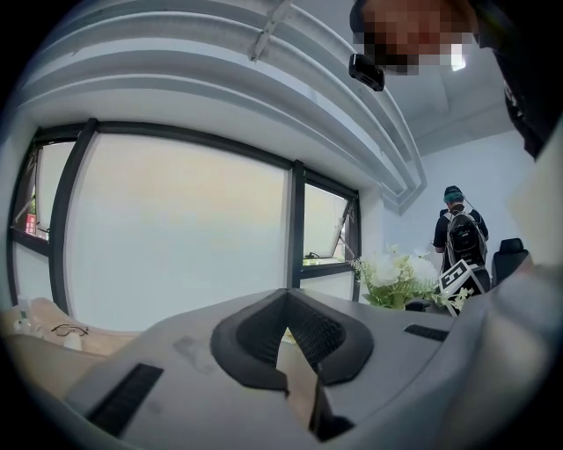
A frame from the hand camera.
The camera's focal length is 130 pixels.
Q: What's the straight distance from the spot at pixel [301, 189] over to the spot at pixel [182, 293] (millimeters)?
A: 1054 millimeters.
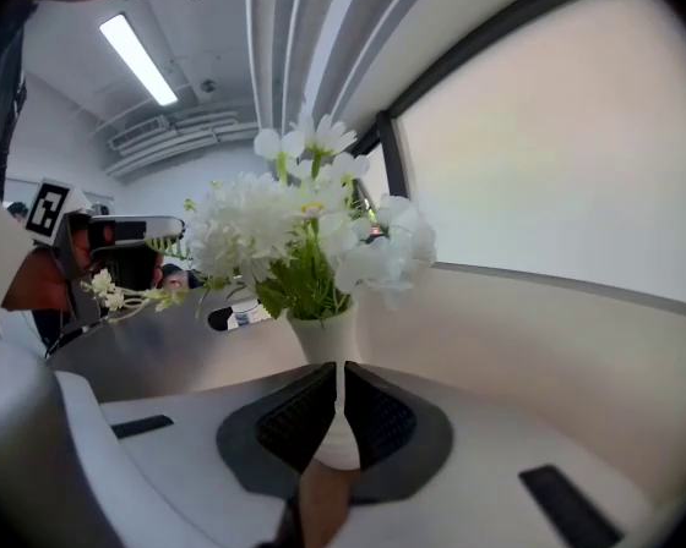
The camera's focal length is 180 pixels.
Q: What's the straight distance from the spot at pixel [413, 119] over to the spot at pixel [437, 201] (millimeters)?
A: 515 millimeters.
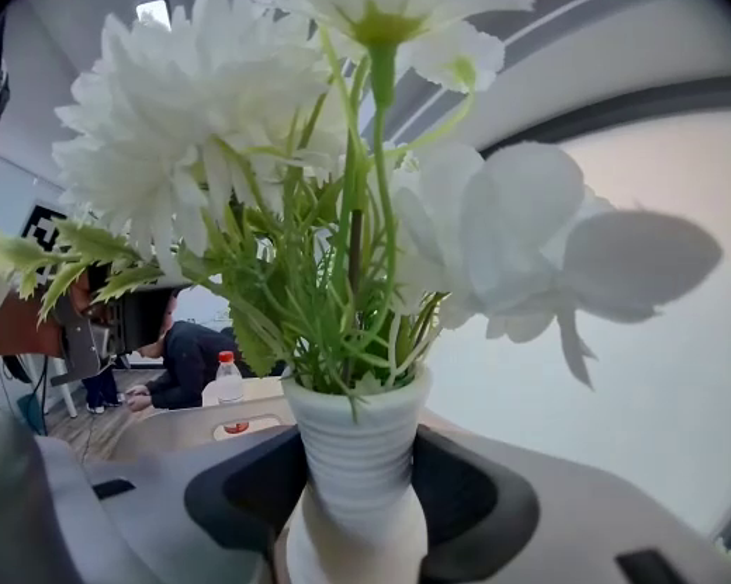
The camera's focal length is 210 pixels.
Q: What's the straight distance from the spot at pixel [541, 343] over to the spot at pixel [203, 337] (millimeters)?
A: 1395 millimeters.
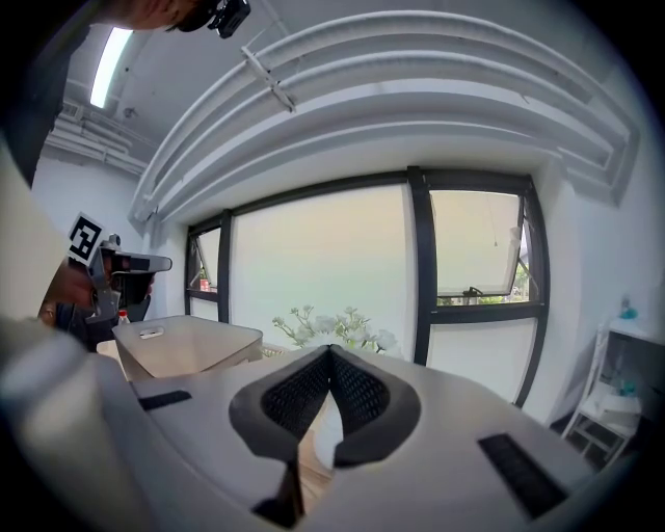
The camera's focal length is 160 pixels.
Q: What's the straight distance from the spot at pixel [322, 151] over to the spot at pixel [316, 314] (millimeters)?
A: 995 millimeters.
